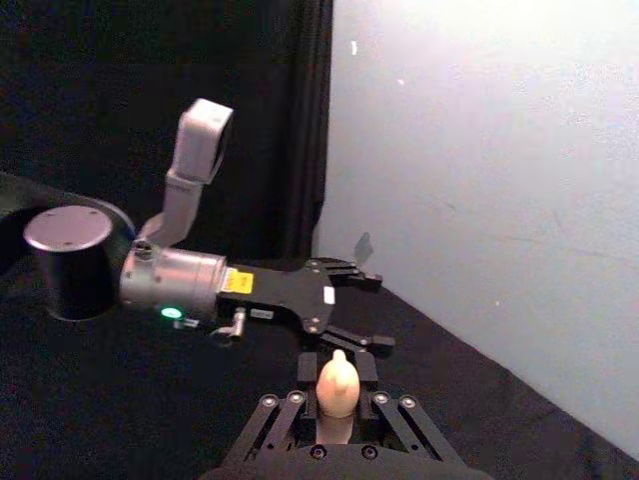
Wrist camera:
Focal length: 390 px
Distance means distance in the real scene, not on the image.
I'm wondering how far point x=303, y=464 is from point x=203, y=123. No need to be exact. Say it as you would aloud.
Twenty centimetres.
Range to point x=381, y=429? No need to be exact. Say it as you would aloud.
Thirteen centimetres.
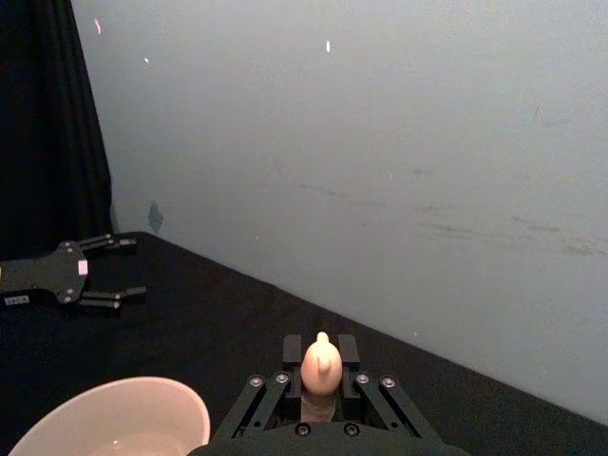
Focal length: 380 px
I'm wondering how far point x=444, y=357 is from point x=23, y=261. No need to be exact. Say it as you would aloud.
Forty-eight centimetres.
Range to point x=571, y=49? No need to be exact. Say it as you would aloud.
Thirty-one centimetres.
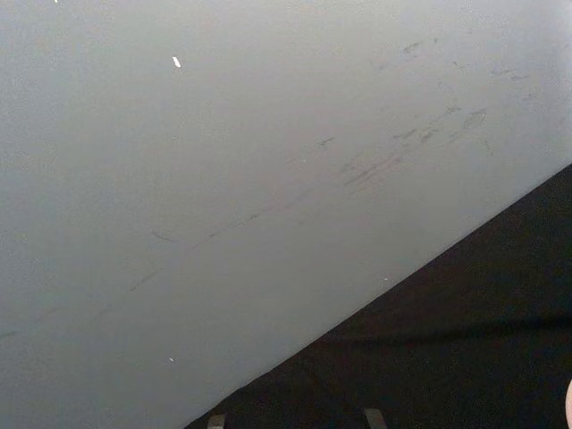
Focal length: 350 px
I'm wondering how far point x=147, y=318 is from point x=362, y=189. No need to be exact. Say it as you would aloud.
Twenty-seven centimetres.
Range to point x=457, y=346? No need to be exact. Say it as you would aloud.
Thirty-one centimetres.
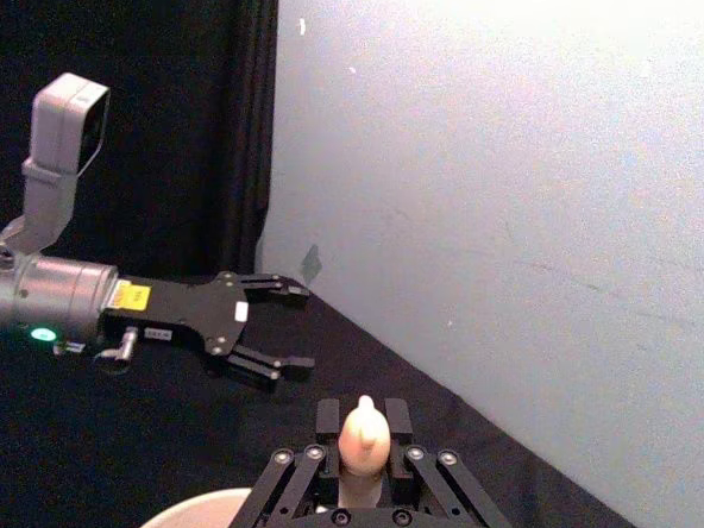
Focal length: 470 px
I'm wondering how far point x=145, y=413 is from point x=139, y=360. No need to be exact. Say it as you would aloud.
Ten centimetres.
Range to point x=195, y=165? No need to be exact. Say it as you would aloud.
Ninety-five centimetres.
